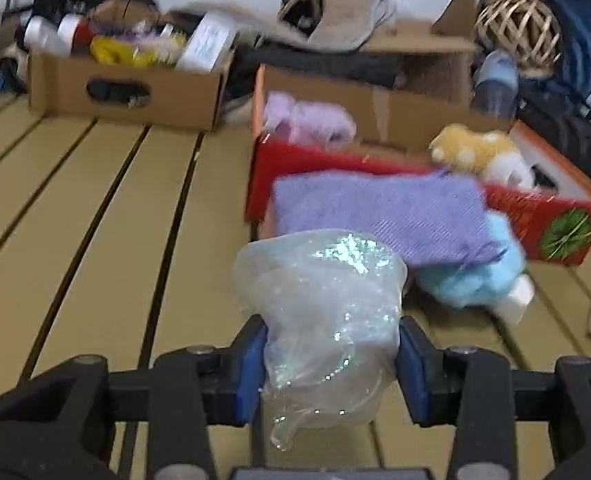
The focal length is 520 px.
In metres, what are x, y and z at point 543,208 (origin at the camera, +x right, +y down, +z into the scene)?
(0.211, -0.024, 0.404)

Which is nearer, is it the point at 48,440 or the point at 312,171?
the point at 48,440

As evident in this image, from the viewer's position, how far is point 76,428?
0.241ft

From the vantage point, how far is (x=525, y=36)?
923 mm

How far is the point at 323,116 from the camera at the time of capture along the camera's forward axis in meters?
0.54

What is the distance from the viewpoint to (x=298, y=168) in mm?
373

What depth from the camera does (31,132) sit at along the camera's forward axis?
467 millimetres

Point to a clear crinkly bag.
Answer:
[321, 294]

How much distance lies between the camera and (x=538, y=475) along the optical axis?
0.762 ft

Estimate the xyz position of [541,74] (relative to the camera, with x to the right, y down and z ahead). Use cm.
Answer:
(51.0, -34.1, 94.8)

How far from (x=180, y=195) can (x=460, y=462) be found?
389mm

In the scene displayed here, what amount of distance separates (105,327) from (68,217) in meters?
0.12

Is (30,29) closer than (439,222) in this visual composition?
No

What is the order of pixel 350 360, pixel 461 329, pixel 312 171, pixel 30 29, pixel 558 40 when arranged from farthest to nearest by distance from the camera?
pixel 558 40 > pixel 30 29 > pixel 312 171 > pixel 461 329 > pixel 350 360

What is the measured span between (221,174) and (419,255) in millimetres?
234

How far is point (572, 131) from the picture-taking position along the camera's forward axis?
0.64 meters

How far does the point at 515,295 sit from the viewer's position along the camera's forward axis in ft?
1.14

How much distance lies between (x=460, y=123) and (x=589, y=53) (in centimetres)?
54.0
